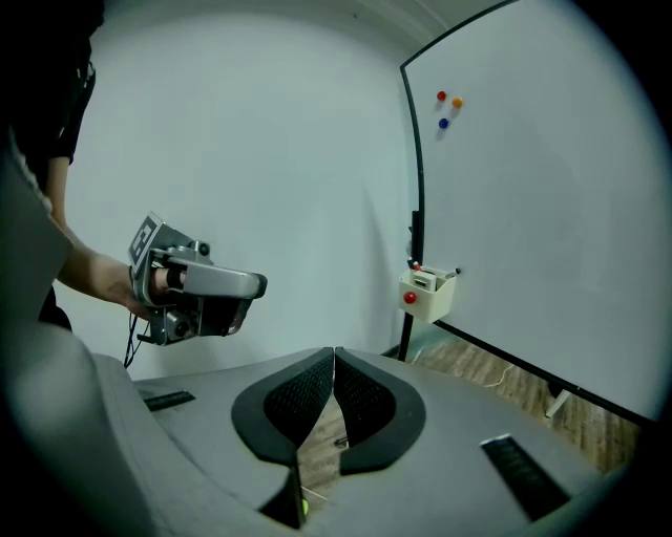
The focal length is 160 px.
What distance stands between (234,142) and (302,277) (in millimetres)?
688

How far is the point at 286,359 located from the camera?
0.085 metres

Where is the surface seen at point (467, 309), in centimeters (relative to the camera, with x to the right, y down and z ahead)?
(31.0, 10.2, 30.6)

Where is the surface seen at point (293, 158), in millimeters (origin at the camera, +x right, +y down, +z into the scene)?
(-196, -492, 628)

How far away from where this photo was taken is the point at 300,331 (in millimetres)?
801

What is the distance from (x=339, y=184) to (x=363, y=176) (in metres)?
0.168

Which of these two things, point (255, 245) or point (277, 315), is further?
point (277, 315)

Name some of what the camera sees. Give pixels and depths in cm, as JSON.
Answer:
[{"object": "box", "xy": [427, 295], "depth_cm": 31.5}]

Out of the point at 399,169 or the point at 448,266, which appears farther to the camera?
the point at 399,169

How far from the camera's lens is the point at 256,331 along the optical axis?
690 mm

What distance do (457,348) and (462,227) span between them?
4.991 ft

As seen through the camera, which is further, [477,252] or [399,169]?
[399,169]

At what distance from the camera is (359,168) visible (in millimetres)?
789

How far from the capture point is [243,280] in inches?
4.87

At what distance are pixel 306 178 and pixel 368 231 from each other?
0.435m

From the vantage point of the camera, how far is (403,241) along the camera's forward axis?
1.039 m

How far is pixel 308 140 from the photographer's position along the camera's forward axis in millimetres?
636

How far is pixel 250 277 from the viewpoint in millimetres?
126
